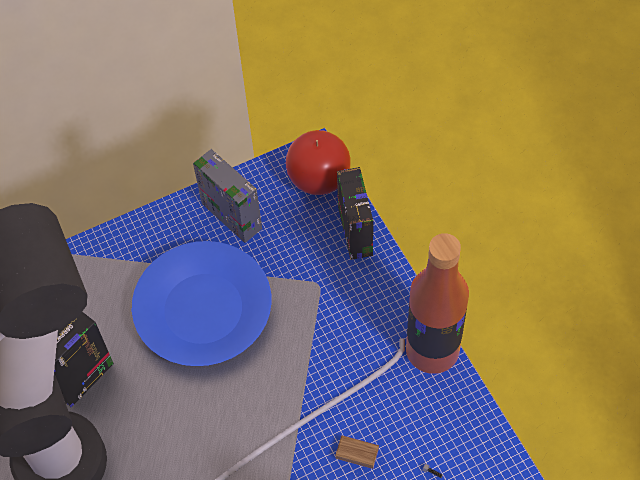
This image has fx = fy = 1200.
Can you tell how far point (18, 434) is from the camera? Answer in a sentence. It's roughly 1.10m from the lens.
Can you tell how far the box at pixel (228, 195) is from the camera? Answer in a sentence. It's roughly 1.35m from the lens.
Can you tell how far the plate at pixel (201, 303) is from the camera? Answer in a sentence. It's roughly 1.38m from the lens.
